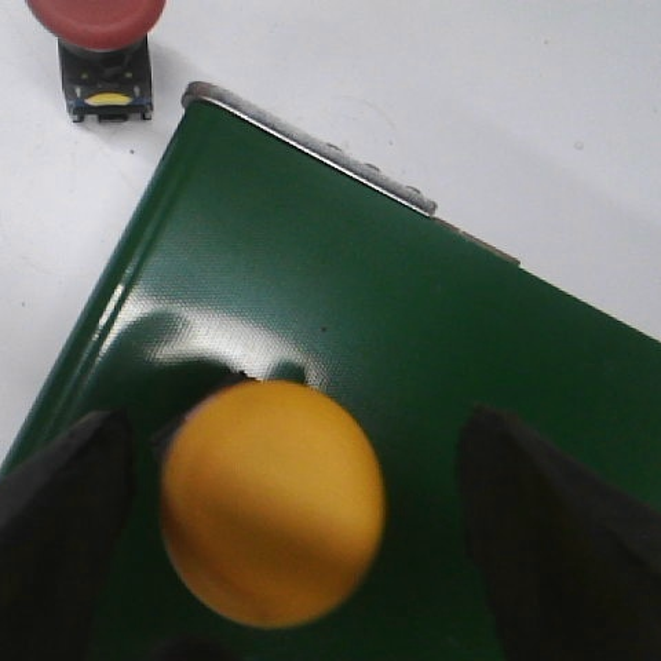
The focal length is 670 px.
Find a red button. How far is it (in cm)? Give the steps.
Position in the image: (87, 24)
Endpoints: (44, 25), (153, 25)
Size in the image = 153 - 44 = 109 px
Physical size: about 2.9 cm
Depth = focal length * physical size / size in the image = 670 * 2.9 / 109 = 17.8 cm
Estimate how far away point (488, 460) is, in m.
0.112
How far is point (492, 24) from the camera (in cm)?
29.2
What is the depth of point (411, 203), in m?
0.203
